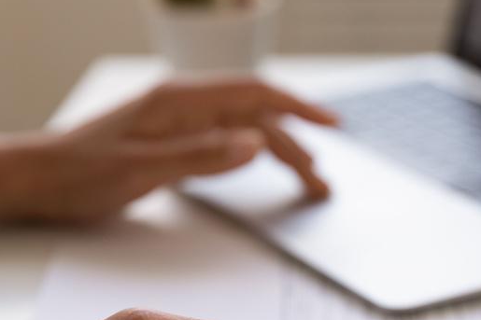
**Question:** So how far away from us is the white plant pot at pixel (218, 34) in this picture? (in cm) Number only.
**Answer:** 99.4

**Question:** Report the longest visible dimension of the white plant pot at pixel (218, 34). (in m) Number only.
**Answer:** 0.076

